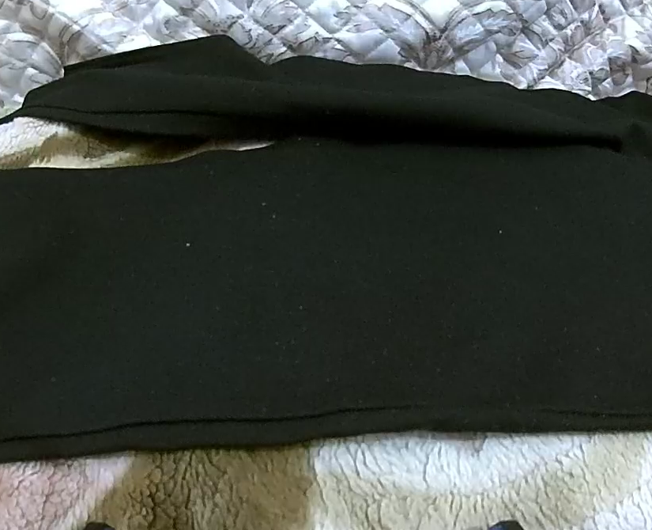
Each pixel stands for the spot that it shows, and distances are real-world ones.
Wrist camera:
- direct distance the spot at (419, 182)–the spot at (20, 524): 20.4 centimetres
- the spot at (329, 513) distance to camera: 10.3 centimetres
- the spot at (646, 406) ↔ the spot at (413, 228) distance: 10.6 centimetres
